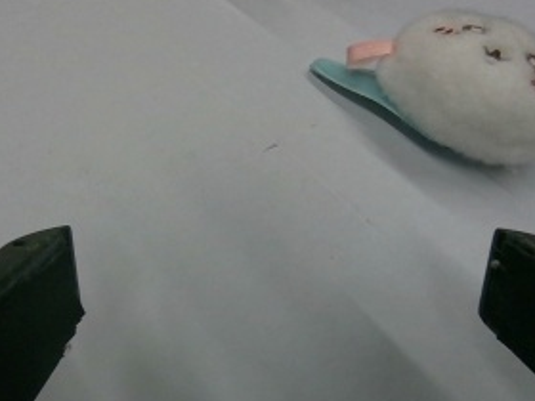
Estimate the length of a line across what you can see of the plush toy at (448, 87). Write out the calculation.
Physical size ≈ 4.5 cm
Edges: (424, 136), (485, 14)
Size in pixels = sqrt((485 - 424)^2 + (136 - 14)^2) = 136 px
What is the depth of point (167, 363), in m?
0.110
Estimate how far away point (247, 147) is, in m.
0.147
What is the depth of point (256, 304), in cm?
11.9
